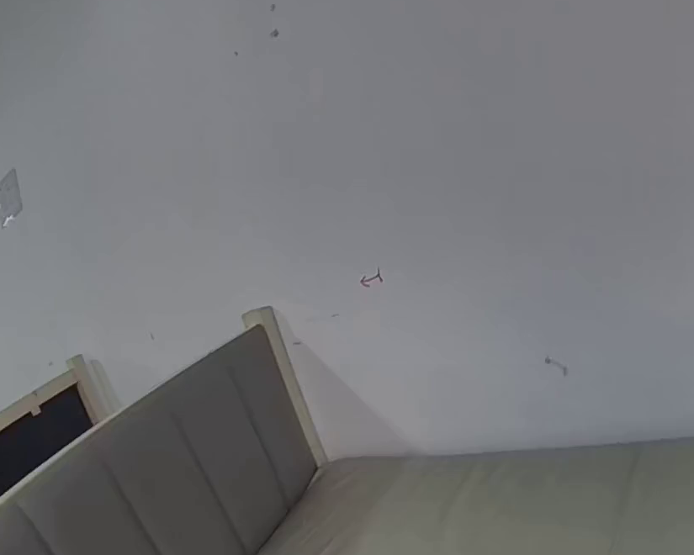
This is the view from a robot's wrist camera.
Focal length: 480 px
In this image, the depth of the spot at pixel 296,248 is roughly 103.1 cm.
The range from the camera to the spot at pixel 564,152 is 74.5 cm.
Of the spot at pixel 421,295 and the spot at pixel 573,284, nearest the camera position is the spot at pixel 573,284.
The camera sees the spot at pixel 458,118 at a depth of 81.8 cm.
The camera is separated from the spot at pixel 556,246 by 78.5 cm.
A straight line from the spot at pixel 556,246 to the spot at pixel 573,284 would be 7.6 cm long.
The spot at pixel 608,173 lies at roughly 71.7 cm from the camera.
